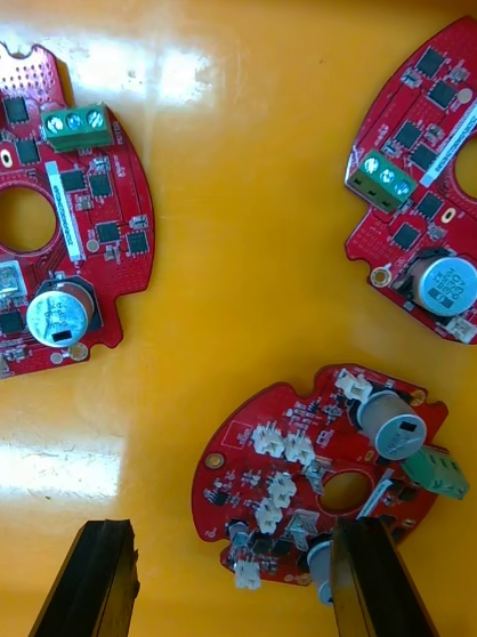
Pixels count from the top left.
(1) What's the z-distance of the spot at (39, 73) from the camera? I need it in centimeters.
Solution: Around 11.8 cm.
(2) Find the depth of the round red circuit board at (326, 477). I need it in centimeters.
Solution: The depth is 15.2 cm.
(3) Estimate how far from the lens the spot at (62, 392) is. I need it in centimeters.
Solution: Somewhere near 15.1 cm.
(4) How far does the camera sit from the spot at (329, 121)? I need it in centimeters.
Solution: Its depth is about 12.8 cm.
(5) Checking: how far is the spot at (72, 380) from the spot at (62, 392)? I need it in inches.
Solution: That's roughly 0.2 in.
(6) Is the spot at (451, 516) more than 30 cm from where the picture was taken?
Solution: no
